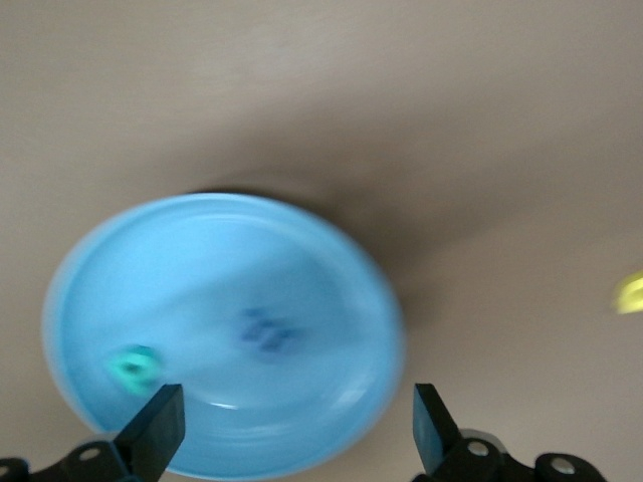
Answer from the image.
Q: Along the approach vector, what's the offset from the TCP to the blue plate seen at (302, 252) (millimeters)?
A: 62 millimeters
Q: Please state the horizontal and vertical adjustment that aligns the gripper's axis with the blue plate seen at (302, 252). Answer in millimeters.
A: 2 millimeters left, 53 millimeters up
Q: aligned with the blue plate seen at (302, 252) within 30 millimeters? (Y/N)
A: N
